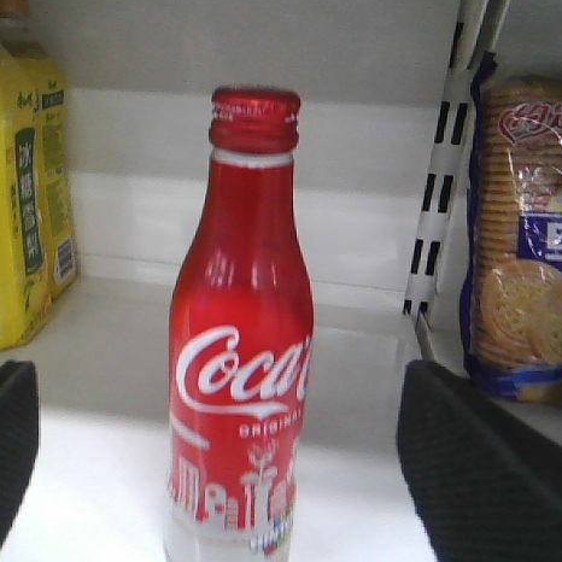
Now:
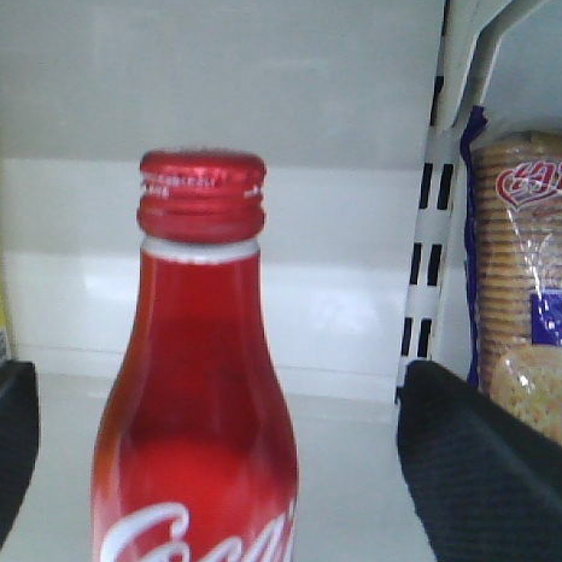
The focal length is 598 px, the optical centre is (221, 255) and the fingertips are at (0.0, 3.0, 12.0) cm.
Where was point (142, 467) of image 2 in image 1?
[208, 304]
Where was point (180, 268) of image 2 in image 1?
[238, 170]
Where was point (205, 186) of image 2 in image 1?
[258, 113]
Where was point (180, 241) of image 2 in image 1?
[239, 151]
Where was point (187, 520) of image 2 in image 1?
[238, 338]
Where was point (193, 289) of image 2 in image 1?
[246, 186]
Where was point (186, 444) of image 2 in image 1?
[238, 288]
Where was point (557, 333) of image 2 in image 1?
[540, 250]
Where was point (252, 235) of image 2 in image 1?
[289, 149]
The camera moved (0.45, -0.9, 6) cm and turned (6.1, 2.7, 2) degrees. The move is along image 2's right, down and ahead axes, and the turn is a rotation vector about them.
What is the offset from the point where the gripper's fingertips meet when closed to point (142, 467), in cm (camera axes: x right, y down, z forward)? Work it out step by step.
Match in image 1: (208, 304)
Lens distortion: small
Without the rotation = (208, 304) rotated by (-6.1, -2.7, -2) degrees = (182, 370)
Disparity in y = 370 - 467 = -97 px
Pixels from centre = 370 - 255 = 115 px
Depth = (focal length * move down - pixels from centre * move ahead) / disparity = (598 * (-0.9) - 115 * 6) / (-97) = (-538.2 - 690) / (-97) = -1228.2 / (-97) = 12.7 cm
Right of the camera = (x - centre x) * depth / focal length = (142 - 221) * 12.7 / 598 = -1.7 cm
Down from the camera = (y - centre y) * depth / focal length = (467 - 255) * 12.7 / 598 = 4.5 cm
Offset = (right, down, depth) - fingertips = (-1.7, 4.5, 12.7) - (0.0, 3.0, 12.0) = (-1.7, 1.5, 0.7) cm
Is that point where the fingertips would close? maybe
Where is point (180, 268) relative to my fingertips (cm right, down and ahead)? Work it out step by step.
Match in image 1: (238, 170)
Lens distortion: small
Without the rotation = (238, 170) rotated by (-6.1, -2.7, -2) degrees = (208, 234)
Disparity in y = 234 - 268 = -34 px
Pixels from centre = 234 - 255 = -21 px
Depth = (focal length * move down - pixels from centre * move ahead) / disparity = (598 * (-0.9) - (-21) * 6) / (-34) = (-538.2 - (-126)) / (-34) = -412.2 / (-34) = 12.1 cm
Right of the camera = (x - centre x) * depth / focal length = (180 - 221) * 12.1 / 598 = -0.8 cm
Down from the camera = (y - centre y) * depth / focal length = (268 - 255) * 12.1 / 598 = 0.3 cm
Offset = (right, down, depth) - fingertips = (-0.8, 0.3, 12.1) - (0.0, 3.0, 12.0) = (-0.8, -2.7, 0.1) cm
Is that point where the fingertips would close? no
